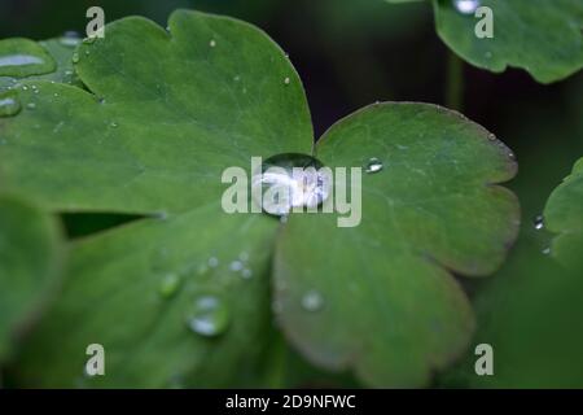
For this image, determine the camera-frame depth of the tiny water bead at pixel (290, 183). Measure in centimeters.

8.6 centimeters

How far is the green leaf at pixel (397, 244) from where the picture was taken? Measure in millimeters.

81 millimeters

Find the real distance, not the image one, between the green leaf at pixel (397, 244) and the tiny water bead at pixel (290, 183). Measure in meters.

0.010 meters

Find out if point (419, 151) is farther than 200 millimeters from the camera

Nope

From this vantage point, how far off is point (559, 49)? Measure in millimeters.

102 millimeters

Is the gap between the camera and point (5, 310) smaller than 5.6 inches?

Yep

